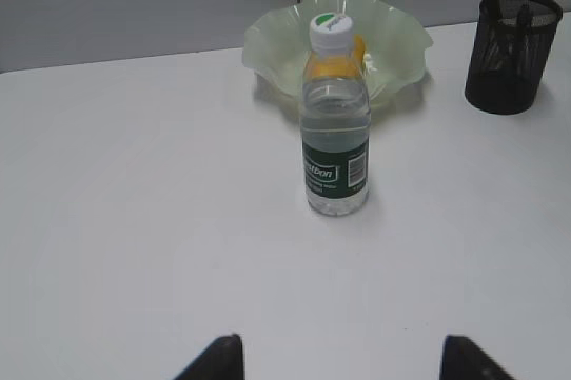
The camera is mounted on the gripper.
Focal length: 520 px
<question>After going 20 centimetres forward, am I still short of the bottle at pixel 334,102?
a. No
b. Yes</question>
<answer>b. Yes</answer>
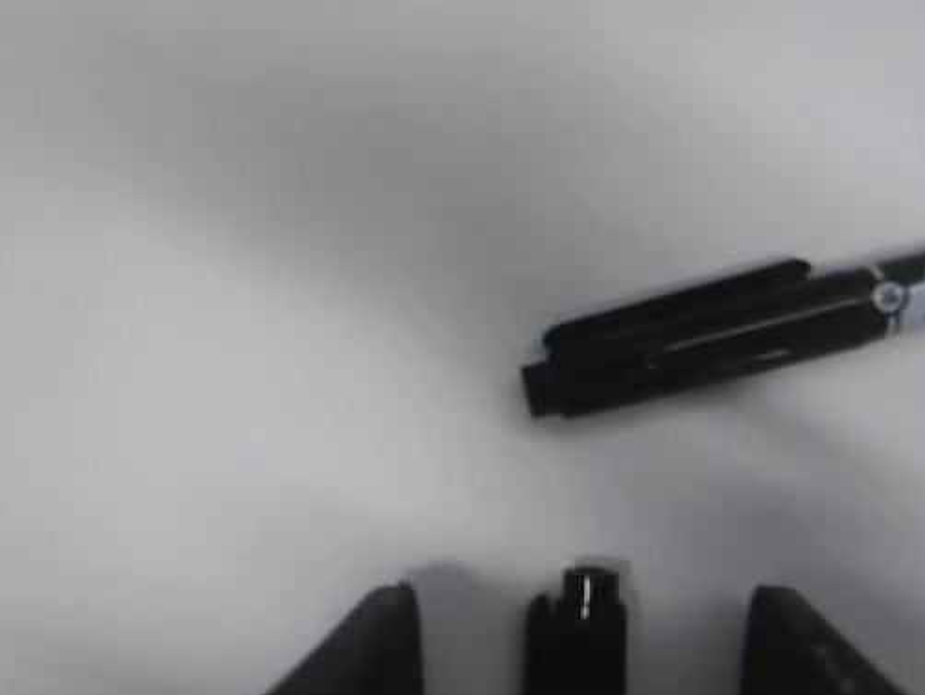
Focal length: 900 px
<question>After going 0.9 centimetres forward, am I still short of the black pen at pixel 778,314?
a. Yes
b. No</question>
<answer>a. Yes</answer>
